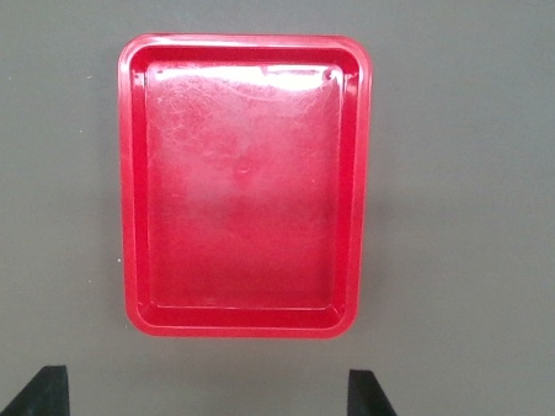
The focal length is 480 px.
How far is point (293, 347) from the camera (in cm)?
58.0
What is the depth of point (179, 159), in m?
0.538
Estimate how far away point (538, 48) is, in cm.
51.6
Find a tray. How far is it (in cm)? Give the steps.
Location: (245, 129)
Edges: (244, 36), (244, 335)
Size in the image = 335 - 36 = 299 px
Actual size: about 32.8 cm
Depth = focal length * actual size / size in the image = 480 * 32.8 / 299 = 52.7 cm
